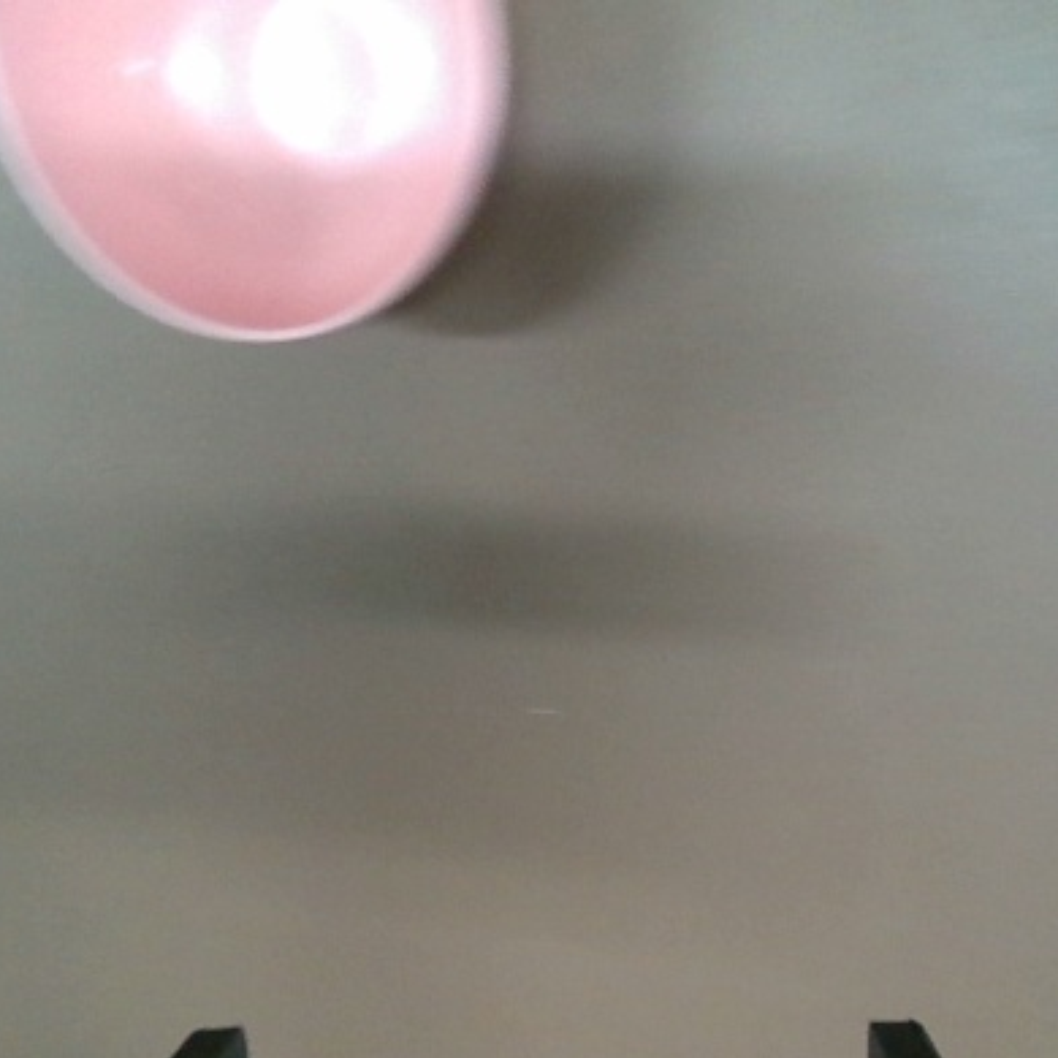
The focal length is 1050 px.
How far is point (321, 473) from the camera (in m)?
0.361
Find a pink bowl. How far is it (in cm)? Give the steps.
Pixel: (256, 164)
Endpoints: (9, 170), (486, 170)
Apparent size = 486 - 9 = 477 px
Physical size: about 13.4 cm
Depth = focal length * physical size / apparent size = 1050 * 13.4 / 477 = 29.5 cm
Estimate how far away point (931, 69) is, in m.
0.283
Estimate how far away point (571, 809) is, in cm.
39.5
